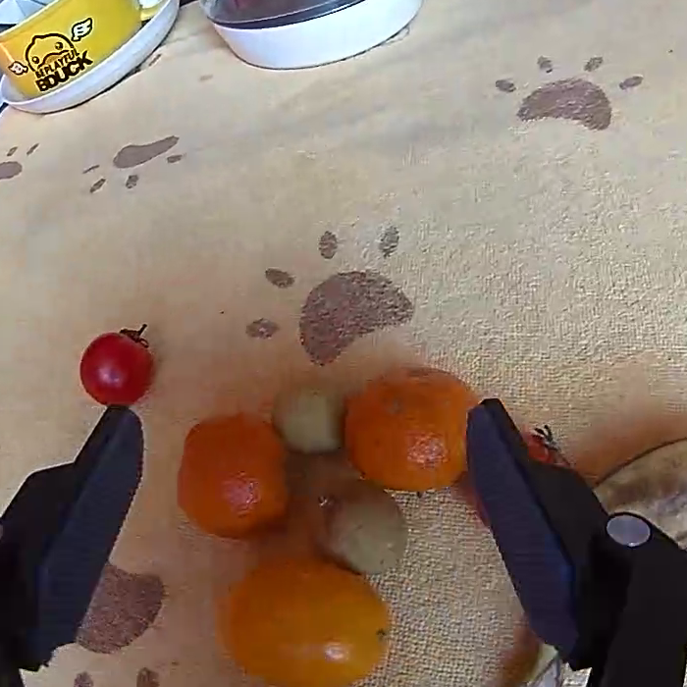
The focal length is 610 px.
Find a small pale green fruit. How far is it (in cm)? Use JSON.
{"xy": [309, 418], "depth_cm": 18.1}
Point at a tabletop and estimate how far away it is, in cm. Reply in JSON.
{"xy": [653, 197], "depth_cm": 21.3}
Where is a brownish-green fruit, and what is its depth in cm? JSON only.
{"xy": [365, 528], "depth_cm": 15.0}
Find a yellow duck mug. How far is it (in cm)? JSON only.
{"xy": [58, 35], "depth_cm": 40.7}
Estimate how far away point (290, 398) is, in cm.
18.7
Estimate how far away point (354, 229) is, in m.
0.256
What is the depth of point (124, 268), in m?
0.285
